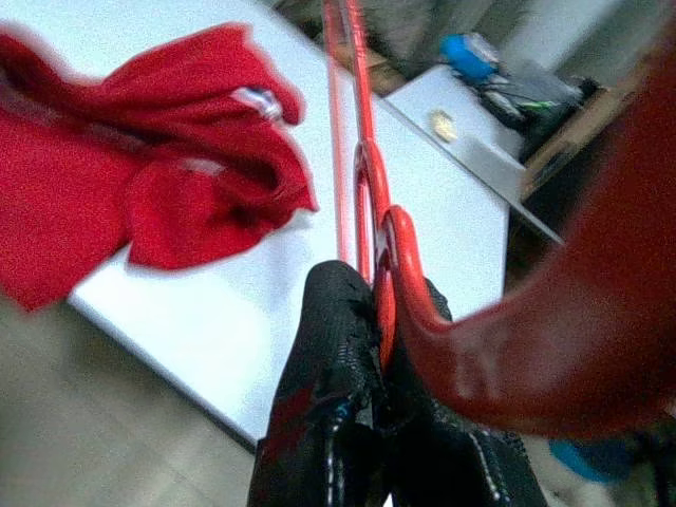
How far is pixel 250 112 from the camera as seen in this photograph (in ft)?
1.062

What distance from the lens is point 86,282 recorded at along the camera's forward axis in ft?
0.869

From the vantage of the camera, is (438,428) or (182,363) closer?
(438,428)

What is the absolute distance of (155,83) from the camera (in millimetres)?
309

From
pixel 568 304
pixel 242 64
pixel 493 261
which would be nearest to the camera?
pixel 568 304

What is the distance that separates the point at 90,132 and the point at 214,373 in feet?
0.661

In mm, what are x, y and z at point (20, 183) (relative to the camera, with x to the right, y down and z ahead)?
(-200, -43, 267)

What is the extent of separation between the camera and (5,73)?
11.62 inches

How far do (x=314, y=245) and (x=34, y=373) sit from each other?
73.5 cm

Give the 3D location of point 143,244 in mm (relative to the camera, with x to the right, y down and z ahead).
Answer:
(-131, -5, 286)

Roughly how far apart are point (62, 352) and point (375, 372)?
3.247ft

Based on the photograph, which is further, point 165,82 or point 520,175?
point 520,175

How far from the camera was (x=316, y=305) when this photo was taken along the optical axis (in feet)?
0.239

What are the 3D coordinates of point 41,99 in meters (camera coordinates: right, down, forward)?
(-0.212, -0.108, 0.303)

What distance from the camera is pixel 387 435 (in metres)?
0.064

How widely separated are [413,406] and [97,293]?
257 mm

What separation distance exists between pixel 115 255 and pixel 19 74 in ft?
0.473

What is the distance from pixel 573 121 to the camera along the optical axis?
90.4cm

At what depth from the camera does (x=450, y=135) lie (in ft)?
2.775

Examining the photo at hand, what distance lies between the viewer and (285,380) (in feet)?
0.211

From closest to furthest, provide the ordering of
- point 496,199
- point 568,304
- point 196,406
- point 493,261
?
1. point 568,304
2. point 196,406
3. point 493,261
4. point 496,199

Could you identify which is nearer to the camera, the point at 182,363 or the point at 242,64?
the point at 182,363

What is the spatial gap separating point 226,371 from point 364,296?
0.740 feet
